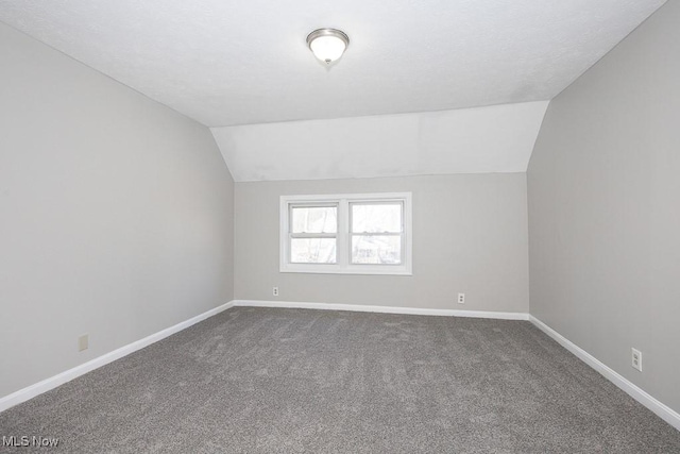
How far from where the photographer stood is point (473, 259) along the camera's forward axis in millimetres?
4191

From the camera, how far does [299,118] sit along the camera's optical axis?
12.6 feet

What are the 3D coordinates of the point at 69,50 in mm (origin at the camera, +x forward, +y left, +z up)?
(2316, 1965, 1282)

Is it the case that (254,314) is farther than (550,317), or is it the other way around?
(254,314)

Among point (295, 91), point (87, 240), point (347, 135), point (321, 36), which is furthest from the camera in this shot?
point (347, 135)

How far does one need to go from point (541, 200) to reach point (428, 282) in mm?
1659

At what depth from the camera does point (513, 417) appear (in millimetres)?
1934

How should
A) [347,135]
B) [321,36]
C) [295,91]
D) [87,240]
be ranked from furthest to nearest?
[347,135], [295,91], [87,240], [321,36]

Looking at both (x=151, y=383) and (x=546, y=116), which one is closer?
(x=151, y=383)

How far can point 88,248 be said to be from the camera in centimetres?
255

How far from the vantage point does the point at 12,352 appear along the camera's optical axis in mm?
2035

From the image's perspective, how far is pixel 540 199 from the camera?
3.63m

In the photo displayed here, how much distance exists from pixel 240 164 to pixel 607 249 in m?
4.21

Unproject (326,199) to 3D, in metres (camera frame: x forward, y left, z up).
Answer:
(4.63, 0.19, 0.40)

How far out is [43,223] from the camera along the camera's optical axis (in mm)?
2219

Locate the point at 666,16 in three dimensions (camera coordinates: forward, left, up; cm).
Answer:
(186, -191, 123)

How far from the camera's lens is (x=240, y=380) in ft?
7.96

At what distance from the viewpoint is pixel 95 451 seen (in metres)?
1.63

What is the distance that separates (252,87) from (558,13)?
2.38 meters

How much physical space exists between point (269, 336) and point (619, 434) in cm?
284

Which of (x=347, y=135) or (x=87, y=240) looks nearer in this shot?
(x=87, y=240)

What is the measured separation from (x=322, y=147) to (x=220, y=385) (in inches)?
117

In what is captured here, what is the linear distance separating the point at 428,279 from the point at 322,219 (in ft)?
5.69
